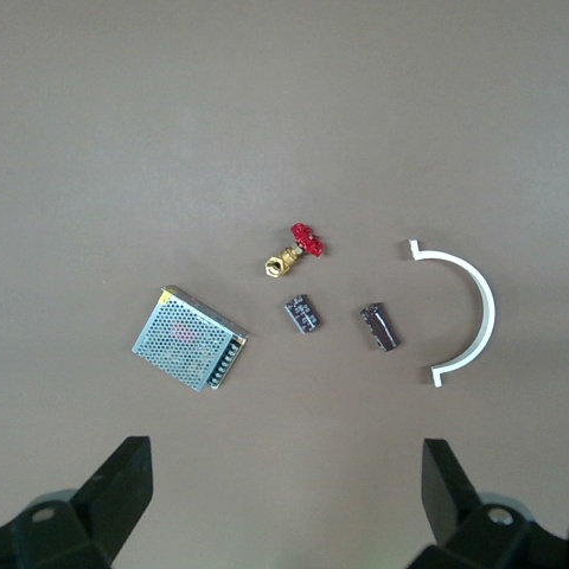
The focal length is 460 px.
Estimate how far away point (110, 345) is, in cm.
66.4
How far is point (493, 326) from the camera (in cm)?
61.7
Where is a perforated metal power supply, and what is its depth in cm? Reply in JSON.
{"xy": [189, 340], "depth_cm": 61.5}
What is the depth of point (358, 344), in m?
0.635
